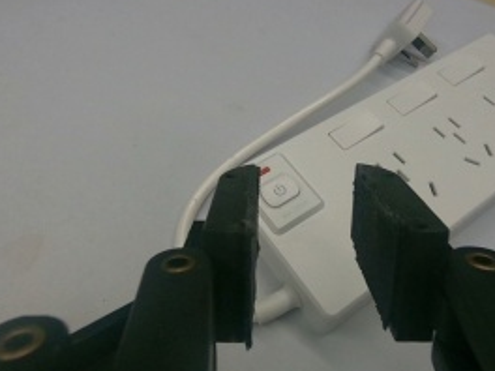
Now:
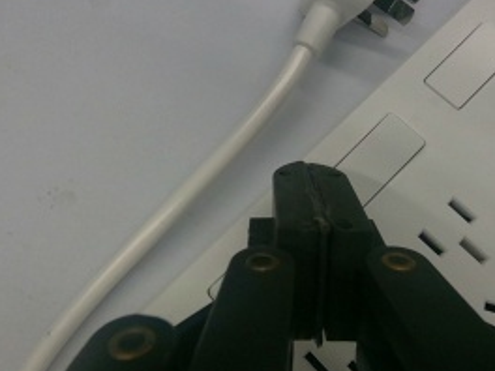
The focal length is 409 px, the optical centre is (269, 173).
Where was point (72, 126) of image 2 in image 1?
[242, 80]
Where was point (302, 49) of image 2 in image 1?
[377, 56]
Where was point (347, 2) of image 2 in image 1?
[401, 39]
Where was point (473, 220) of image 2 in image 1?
[459, 126]
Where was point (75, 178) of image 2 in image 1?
[242, 103]
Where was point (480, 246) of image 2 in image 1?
[463, 137]
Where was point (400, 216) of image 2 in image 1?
[423, 120]
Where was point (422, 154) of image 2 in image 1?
[435, 99]
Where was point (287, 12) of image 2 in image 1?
[363, 50]
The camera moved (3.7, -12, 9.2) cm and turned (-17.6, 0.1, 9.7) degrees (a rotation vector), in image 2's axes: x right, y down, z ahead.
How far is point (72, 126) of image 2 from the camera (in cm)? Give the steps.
Same point in image 1: (242, 80)
Lens distortion: small
Corrected for the turn = (242, 80) rotated by (17.6, -0.1, -9.7) degrees = (209, -59)
Parallax in y = -59 - 126 = -185 px
Pixels from centre = -59 - 173 = -232 px
Depth = (focal length * move down - pixels from centre * move ahead) / parallax = (409 * (-12) - (-232) * 9.2) / (-185) = (-4908 - (-2134.4)) / (-185) = -2773.6 / (-185) = 15.0 cm
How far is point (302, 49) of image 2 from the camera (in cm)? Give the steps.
Same point in image 1: (377, 56)
Lens distortion: small
Corrected for the turn = (377, 56) rotated by (17.6, -0.1, -9.7) degrees = (357, -118)
Parallax in y = -118 - 49 = -167 px
Pixels from centre = -118 - 173 = -291 px
Depth = (focal length * move down - pixels from centre * move ahead) / parallax = (409 * (-12) - (-291) * 9.2) / (-167) = (-4908 - (-2677.2)) / (-167) = -2230.8 / (-167) = 13.4 cm
